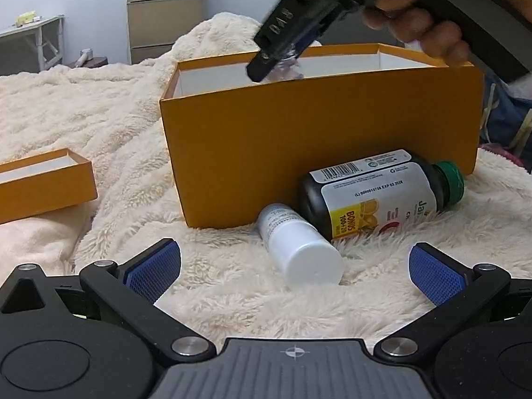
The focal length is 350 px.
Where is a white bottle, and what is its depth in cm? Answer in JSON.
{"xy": [302, 254], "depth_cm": 17.2}
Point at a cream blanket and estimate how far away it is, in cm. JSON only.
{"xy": [508, 221], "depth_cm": 22.3}
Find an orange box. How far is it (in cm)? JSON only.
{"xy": [242, 140], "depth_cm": 25.6}
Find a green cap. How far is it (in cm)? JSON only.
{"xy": [448, 168], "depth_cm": 27.7}
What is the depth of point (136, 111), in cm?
64.1
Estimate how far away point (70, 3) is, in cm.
164.2
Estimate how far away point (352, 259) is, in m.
0.200
